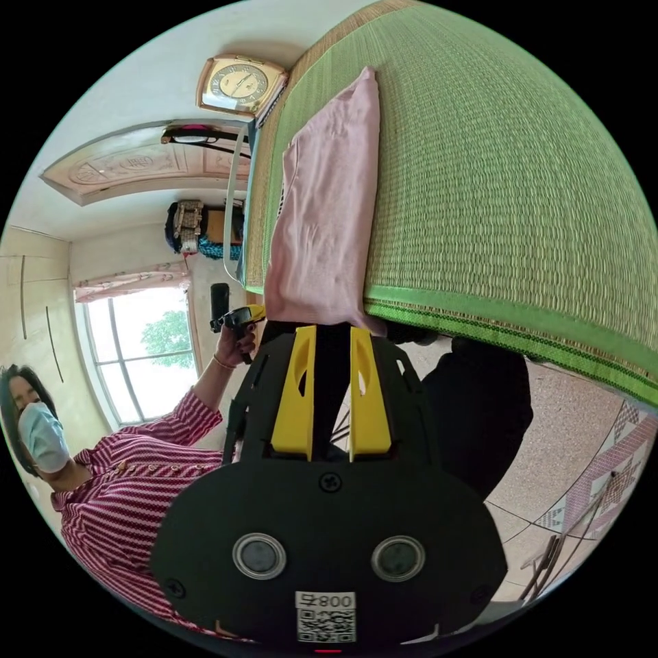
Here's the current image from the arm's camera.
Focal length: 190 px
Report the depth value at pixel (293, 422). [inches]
2.6 in.
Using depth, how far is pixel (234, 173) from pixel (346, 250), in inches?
39.2 in.
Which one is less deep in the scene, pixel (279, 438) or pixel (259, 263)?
Pixel (279, 438).
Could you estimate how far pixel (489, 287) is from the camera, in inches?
4.2 in.
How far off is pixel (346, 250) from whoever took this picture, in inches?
9.0 in.
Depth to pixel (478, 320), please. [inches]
4.6 in.
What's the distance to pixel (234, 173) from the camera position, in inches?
27.4 in.
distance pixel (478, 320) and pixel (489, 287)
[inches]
1.0 in.
